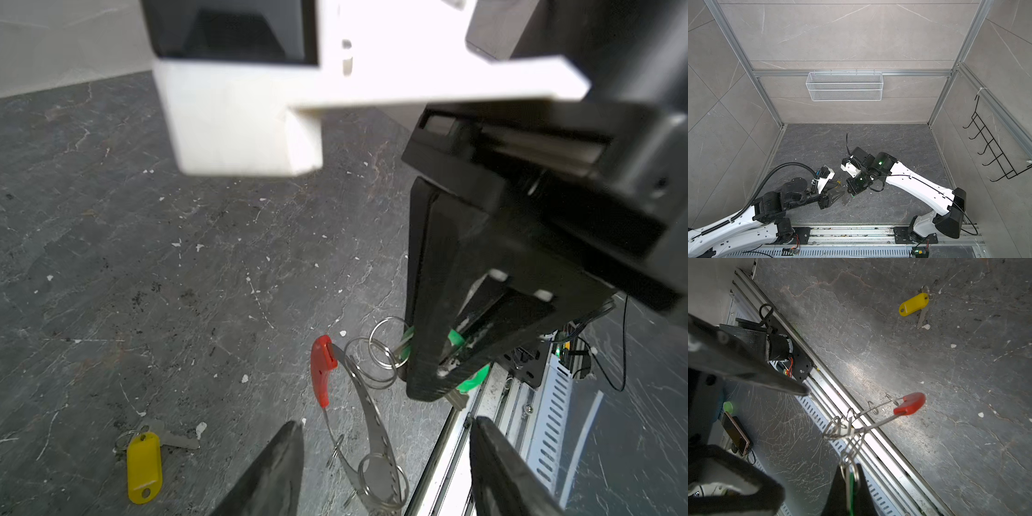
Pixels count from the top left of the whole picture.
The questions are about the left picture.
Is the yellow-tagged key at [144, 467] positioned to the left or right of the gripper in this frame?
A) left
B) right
A)
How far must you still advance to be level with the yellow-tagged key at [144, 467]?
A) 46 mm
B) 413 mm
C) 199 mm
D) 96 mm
D)
